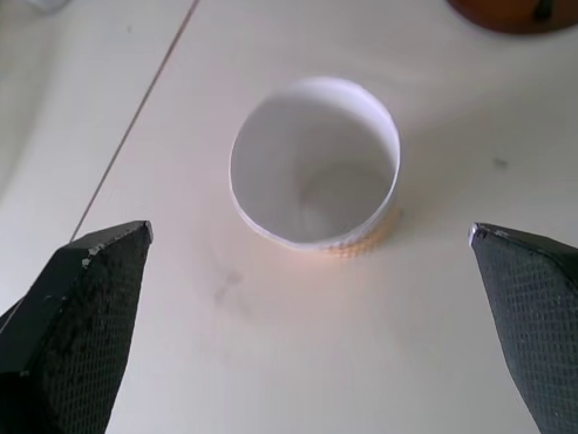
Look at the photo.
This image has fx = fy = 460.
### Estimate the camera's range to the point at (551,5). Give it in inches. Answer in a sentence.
From the lens, the point at (551,5) is about 9.5 inches away.

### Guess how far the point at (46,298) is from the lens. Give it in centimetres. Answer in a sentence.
Measured from the camera, the point at (46,298) is 6.4 centimetres away.

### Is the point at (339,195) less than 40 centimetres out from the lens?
yep

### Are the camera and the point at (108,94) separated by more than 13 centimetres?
yep

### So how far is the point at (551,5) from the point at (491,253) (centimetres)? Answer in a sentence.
The distance of the point at (551,5) from the point at (491,253) is about 20.9 centimetres.

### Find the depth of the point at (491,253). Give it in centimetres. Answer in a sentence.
In this image, the depth of the point at (491,253) is roughly 9.6 centimetres.

